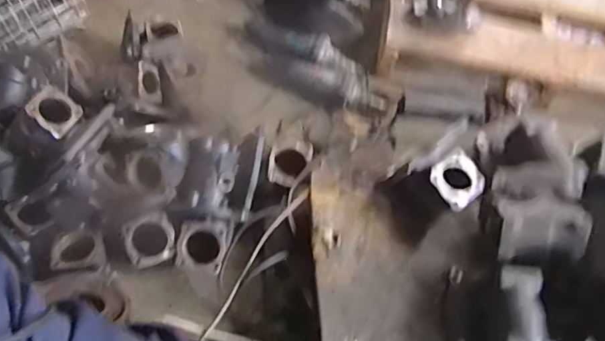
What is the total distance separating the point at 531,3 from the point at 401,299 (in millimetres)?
857

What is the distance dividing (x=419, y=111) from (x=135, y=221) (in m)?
0.687

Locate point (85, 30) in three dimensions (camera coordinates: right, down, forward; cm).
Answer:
(-53.7, -34.6, 119.0)

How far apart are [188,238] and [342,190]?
0.283m

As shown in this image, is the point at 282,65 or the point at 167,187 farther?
the point at 282,65

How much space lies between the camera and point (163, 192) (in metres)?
0.835

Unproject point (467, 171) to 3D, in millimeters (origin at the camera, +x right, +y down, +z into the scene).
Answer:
(260, 1, 814)

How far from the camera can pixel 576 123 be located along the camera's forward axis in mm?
1188

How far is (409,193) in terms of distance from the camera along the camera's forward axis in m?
0.899

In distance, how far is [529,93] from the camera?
1133 millimetres

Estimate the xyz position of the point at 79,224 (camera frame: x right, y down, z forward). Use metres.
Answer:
(-0.376, 0.091, 0.822)

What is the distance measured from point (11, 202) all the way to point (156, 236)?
26.0cm

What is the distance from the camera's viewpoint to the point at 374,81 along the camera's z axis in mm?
1203

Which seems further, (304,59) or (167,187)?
(304,59)

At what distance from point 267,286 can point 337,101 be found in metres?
0.454

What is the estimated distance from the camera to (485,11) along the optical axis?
1263mm

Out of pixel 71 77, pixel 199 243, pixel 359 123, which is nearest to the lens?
pixel 199 243

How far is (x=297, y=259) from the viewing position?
877mm

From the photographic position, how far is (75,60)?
103.6 centimetres

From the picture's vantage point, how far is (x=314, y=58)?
1.146m

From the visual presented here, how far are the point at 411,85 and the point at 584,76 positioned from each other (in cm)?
37.1

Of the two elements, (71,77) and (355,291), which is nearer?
(355,291)

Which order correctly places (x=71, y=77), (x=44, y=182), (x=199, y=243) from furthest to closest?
(x=71, y=77) → (x=199, y=243) → (x=44, y=182)
